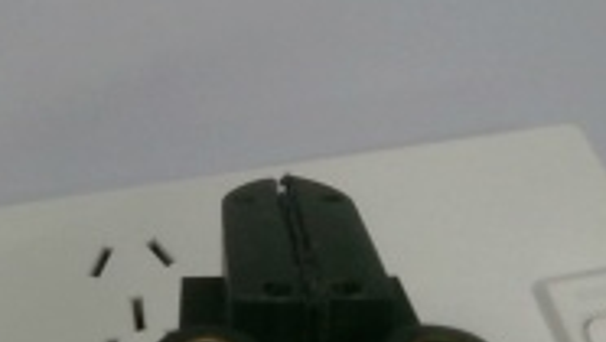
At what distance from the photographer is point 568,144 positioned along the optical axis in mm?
192

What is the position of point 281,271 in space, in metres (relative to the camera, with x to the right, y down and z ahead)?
(-0.003, 0.012, 0.084)

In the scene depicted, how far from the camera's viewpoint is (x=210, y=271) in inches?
6.22

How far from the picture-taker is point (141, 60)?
0.747 ft

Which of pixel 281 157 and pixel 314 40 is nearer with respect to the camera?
pixel 281 157

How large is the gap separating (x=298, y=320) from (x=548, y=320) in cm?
9.9

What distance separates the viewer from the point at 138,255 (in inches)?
6.25

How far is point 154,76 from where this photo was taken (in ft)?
0.73

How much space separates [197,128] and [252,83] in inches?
0.99

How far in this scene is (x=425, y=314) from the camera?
15.8cm

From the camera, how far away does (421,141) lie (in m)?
0.22

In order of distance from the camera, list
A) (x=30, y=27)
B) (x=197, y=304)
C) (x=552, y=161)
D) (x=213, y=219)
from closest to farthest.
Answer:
(x=197, y=304)
(x=213, y=219)
(x=552, y=161)
(x=30, y=27)

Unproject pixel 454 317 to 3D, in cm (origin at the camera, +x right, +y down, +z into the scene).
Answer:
(3.2, 3.2, 15.9)

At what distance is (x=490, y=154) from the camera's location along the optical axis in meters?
0.19

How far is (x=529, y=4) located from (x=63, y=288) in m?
0.19

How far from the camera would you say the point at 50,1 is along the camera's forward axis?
239mm

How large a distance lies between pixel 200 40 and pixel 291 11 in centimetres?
3.4

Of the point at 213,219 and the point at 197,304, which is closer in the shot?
the point at 197,304

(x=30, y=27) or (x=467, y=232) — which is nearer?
(x=467, y=232)

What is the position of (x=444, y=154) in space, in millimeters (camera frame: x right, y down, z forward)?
(35, -4, 185)

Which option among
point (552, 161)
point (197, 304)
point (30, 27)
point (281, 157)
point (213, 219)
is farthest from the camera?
point (30, 27)

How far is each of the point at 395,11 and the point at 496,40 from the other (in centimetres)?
3.5

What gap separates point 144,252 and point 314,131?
0.08m
